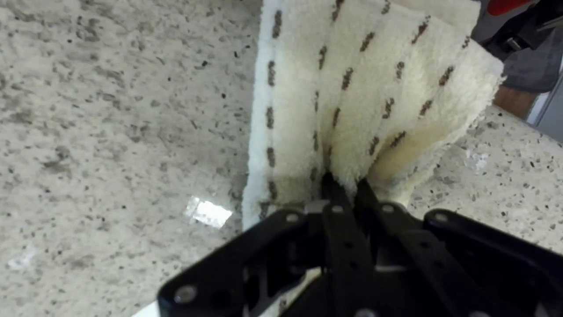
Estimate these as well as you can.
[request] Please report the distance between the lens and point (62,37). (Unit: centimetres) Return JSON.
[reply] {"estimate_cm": 16.1}
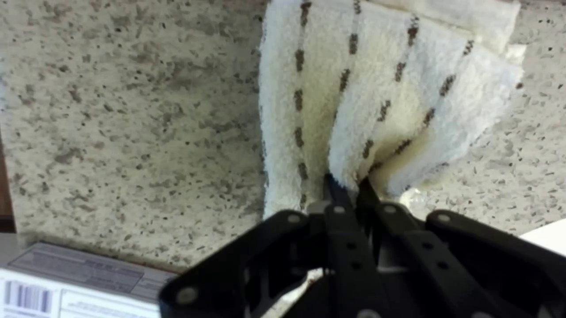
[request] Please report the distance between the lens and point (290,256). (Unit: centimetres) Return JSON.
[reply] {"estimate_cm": 11.9}
